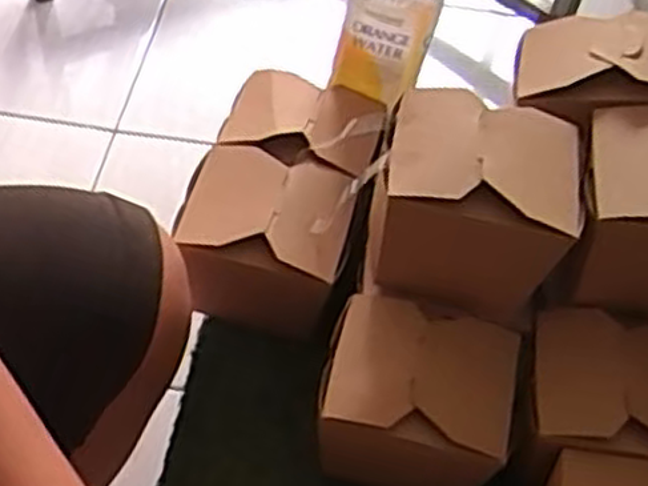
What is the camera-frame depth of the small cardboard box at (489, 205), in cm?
49.5
